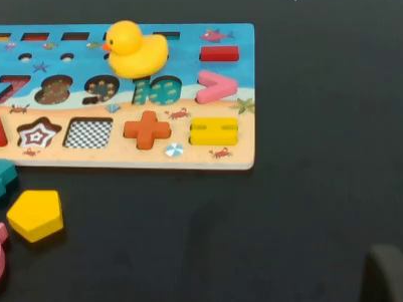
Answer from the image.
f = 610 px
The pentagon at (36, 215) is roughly 3 centimetres across.
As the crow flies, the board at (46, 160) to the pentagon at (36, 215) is 6 centimetres.
